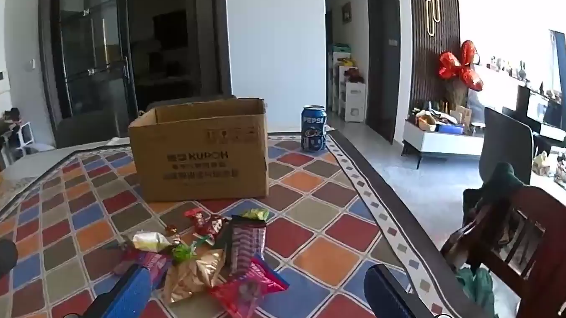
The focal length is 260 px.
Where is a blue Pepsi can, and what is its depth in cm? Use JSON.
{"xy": [313, 116], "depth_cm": 58.6}
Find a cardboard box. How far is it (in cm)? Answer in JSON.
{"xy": [195, 150], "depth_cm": 40.1}
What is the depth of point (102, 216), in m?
0.419
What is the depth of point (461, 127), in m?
1.875
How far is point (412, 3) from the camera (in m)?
1.675
